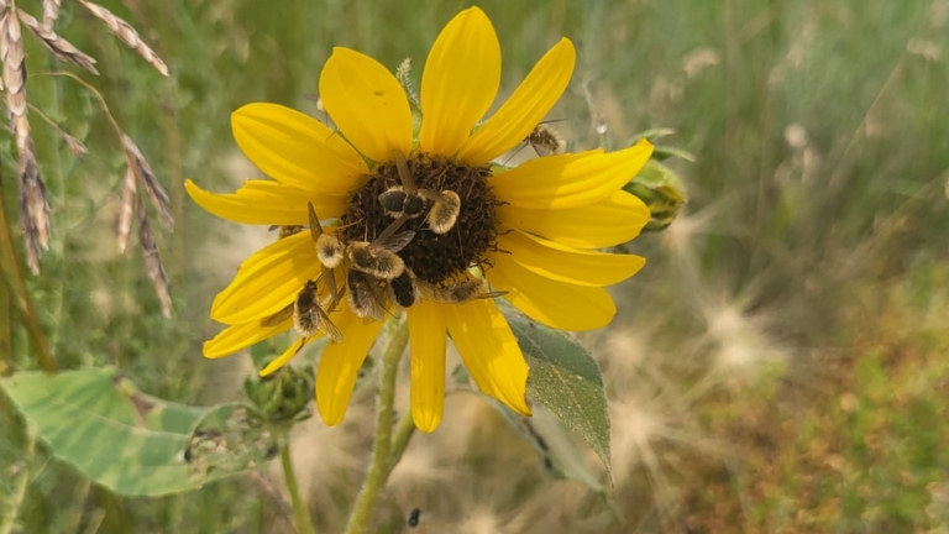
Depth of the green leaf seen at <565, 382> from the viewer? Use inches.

I'd estimate 8.8 in.

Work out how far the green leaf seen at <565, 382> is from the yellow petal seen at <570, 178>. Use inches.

1.4 in or so.

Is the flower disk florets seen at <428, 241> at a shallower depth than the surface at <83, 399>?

yes

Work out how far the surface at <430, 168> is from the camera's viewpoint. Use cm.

22.1 cm or so.

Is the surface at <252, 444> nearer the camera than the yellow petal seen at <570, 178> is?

no

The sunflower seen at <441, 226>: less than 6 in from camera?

no

